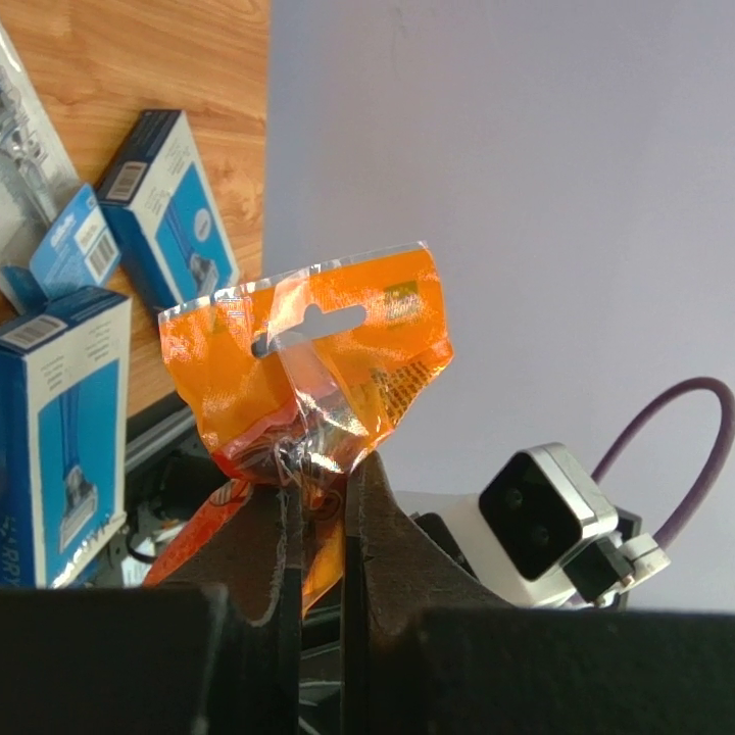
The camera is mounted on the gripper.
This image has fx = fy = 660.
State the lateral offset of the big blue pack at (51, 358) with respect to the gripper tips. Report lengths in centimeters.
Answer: That's 15.8 centimeters left.
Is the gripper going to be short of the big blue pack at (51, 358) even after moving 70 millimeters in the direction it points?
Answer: yes
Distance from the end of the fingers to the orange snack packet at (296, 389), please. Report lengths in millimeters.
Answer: The gap is 37 millimeters.
